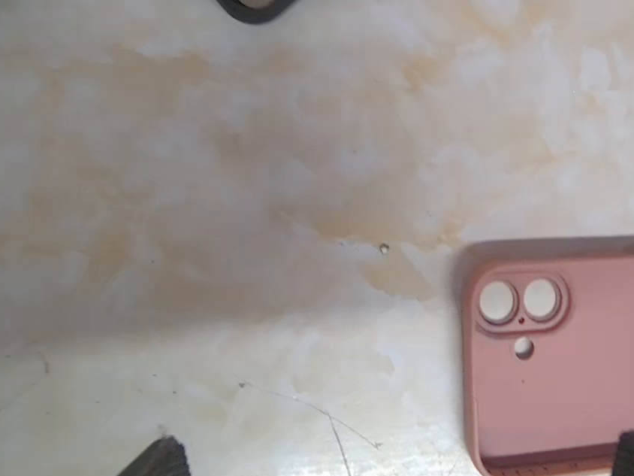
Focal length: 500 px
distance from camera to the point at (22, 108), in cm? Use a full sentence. In this image, the depth of the point at (22, 108) is roughly 18.4 centimeters.
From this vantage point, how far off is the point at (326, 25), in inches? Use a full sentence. The estimated depth of the point at (326, 25) from the camera is 7.2 inches.
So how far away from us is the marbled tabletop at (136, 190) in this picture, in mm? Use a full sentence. From the lens, the marbled tabletop at (136, 190) is about 185 millimeters away.
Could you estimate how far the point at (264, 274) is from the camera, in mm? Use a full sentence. In camera coordinates, the point at (264, 274) has a depth of 186 millimeters.
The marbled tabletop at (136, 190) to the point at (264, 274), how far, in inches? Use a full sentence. A string stretched from the marbled tabletop at (136, 190) to the point at (264, 274) would measure 2.0 inches.
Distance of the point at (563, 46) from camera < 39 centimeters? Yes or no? yes
